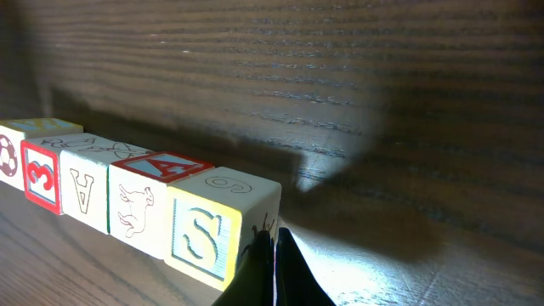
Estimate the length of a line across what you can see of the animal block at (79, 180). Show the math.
Actual size ≈ 3.7 cm
Endpoints: (63, 212), (102, 138)
Size in pixels = √((102 - 63)² + (212 - 138)²) = 84 px
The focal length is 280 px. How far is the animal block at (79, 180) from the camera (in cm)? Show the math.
Depth = focal length · actual size / size in pixels = 280 · 3.7 / 84 = 12.3 cm
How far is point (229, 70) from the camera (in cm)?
10.7
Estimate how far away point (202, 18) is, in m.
0.108
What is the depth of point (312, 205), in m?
0.102
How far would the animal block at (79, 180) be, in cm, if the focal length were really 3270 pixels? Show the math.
Depth = focal length · actual size / size in pixels = 3270 · 3.7 / 84 = 144.0 cm
